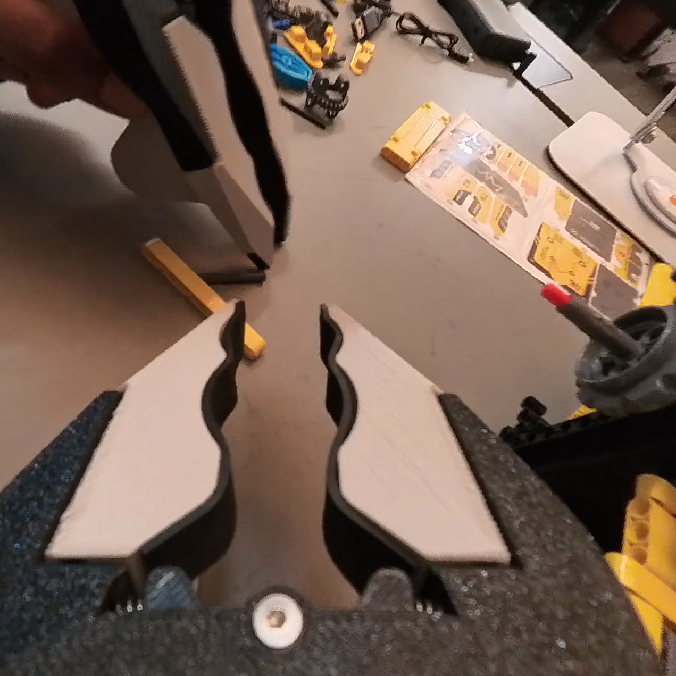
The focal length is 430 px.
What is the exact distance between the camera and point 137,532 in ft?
0.20

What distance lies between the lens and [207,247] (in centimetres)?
20.3

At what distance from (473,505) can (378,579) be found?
0.071 ft

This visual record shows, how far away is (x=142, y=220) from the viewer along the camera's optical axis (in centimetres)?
19.4

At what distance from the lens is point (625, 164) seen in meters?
0.45

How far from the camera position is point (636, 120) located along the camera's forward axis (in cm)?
53.3

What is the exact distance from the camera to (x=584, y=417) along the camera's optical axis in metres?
0.17

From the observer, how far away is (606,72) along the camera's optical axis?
3.15m

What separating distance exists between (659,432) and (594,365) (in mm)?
28

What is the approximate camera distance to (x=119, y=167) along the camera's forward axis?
169mm

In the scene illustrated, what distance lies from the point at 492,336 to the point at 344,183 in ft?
0.42

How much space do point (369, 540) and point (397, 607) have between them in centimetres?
1.3

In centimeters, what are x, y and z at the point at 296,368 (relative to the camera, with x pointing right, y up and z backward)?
(-2.1, -1.4, -19.2)

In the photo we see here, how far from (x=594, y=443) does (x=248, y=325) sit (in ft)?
0.46

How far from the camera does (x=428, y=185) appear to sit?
11.99 inches

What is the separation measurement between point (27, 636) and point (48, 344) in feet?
0.42

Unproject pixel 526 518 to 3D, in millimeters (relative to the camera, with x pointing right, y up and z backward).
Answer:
(29, -29, -72)

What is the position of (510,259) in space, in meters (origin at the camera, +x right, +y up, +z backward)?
(0.111, 0.052, -0.303)
